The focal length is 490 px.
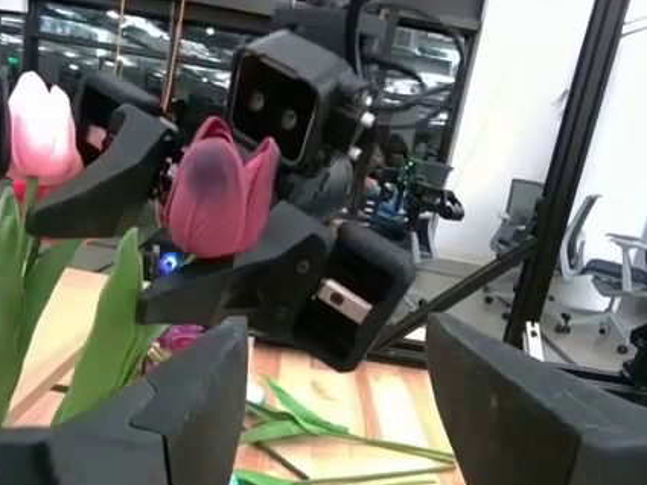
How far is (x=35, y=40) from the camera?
4.391 meters

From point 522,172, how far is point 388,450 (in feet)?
14.830

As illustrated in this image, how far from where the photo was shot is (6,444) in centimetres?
3.4

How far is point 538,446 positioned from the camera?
67mm

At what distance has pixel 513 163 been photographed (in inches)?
183.21

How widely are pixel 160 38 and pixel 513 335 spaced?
4.472 meters

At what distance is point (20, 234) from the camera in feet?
0.681

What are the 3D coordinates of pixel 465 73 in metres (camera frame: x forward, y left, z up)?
(4.711, -1.320, 1.582)

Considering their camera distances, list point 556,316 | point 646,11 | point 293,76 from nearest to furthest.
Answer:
1. point 293,76
2. point 646,11
3. point 556,316

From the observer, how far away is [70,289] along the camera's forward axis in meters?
0.467

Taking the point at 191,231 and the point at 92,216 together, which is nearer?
the point at 191,231

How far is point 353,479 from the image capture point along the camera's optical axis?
500 mm

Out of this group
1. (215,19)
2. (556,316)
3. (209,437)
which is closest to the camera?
(209,437)

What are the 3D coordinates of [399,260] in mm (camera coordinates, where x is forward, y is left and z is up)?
(207, -31, -8)

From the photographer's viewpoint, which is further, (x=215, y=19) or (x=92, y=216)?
(x=215, y=19)

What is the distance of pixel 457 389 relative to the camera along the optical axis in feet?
0.297

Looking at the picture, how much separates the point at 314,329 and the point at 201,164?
0.096 metres

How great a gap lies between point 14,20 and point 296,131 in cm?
536.4

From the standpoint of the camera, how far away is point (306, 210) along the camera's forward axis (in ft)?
0.820

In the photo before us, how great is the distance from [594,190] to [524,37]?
5.344 feet

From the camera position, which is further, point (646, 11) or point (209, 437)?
point (646, 11)

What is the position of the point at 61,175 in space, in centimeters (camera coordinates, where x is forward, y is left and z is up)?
(22.0, 12.0, 3.1)

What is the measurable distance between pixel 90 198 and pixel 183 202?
0.165ft
